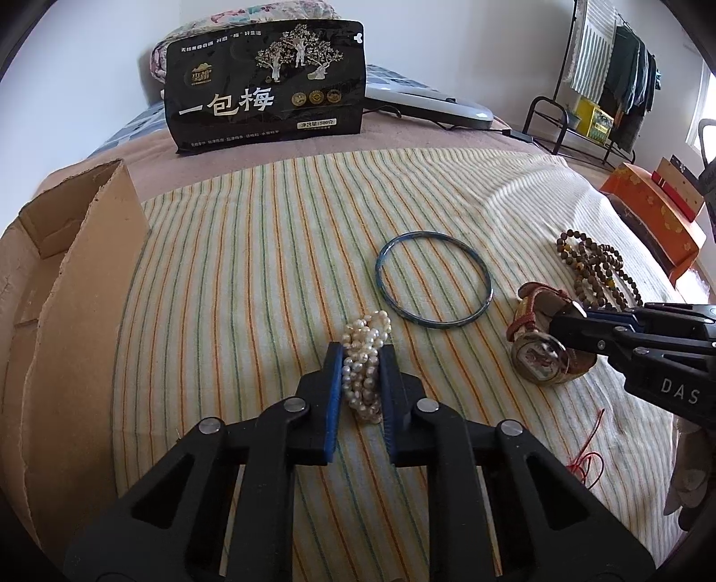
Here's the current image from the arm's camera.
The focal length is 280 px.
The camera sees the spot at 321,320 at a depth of 131 mm.
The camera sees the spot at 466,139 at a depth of 327 mm.
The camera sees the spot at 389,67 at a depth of 1205 mm.
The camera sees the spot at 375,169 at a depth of 230 mm.
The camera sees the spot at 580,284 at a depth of 160 mm.
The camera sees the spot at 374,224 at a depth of 181 mm.
